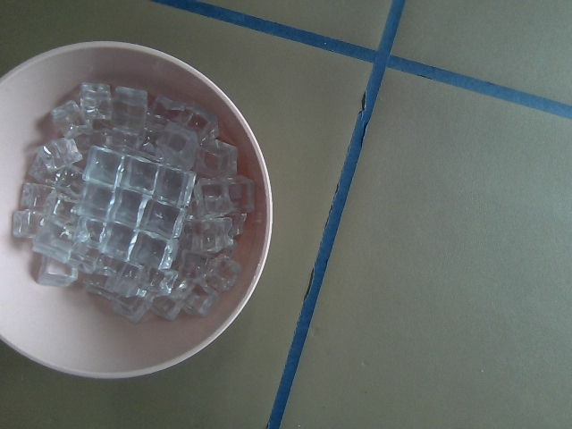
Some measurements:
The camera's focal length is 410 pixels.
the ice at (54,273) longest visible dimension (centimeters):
2.6
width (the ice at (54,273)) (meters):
0.017
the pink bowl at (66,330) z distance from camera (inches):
11.2
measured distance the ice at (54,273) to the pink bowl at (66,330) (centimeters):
4.2
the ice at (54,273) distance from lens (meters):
0.297
